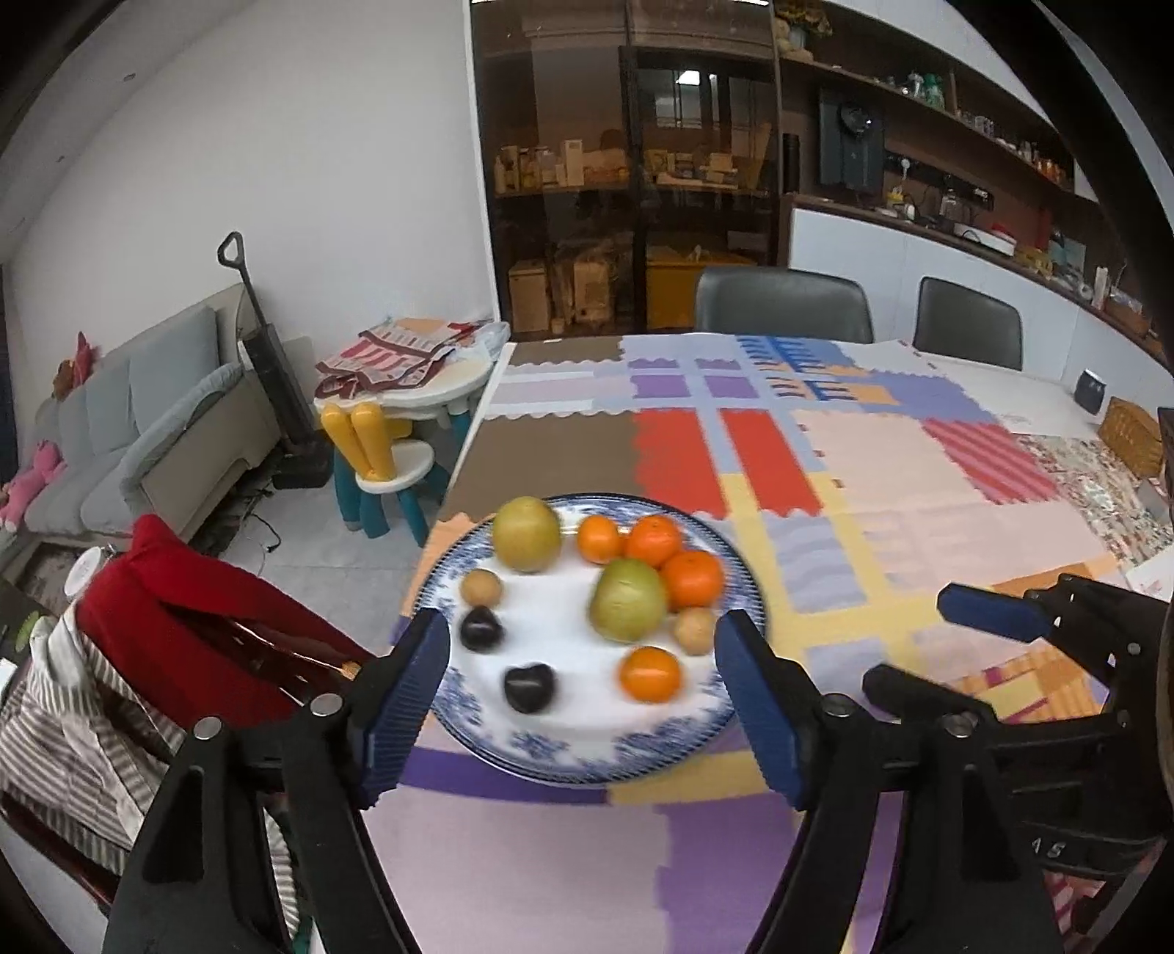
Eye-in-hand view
[INFO] the green fruit at (629, 601) observed depth: 0.231 meters
[INFO] estimated width of the green fruit at (629, 601): 0.041 meters
[INFO] depth reading for the blue-and-white plate at (593, 737): 0.205 meters
